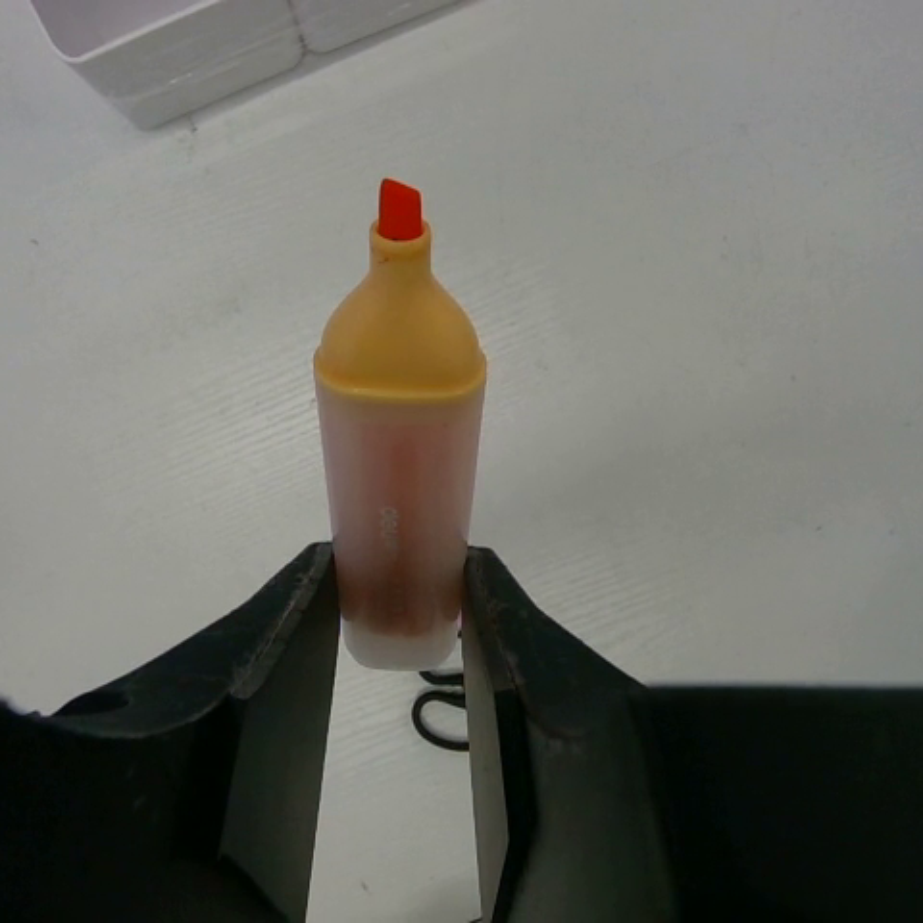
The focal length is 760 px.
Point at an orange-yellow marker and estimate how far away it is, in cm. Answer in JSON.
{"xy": [397, 360], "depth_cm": 9.6}
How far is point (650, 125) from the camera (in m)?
0.36
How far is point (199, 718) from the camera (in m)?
0.06
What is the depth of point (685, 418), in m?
0.36
